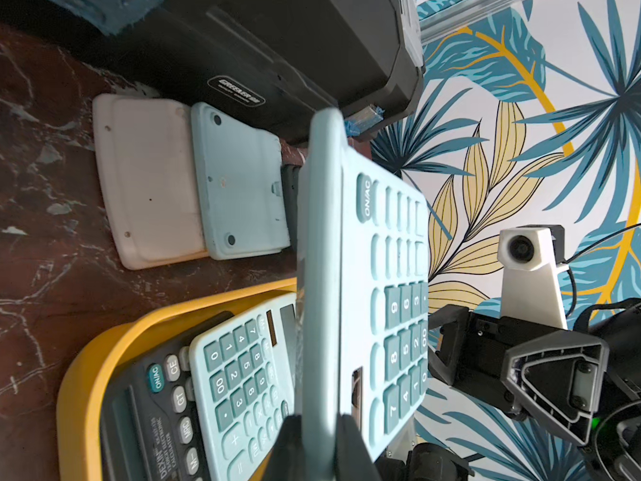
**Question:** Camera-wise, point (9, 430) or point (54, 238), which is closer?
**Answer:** point (9, 430)

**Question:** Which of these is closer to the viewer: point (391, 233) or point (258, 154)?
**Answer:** point (391, 233)

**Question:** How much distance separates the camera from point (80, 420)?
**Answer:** 14.6 cm

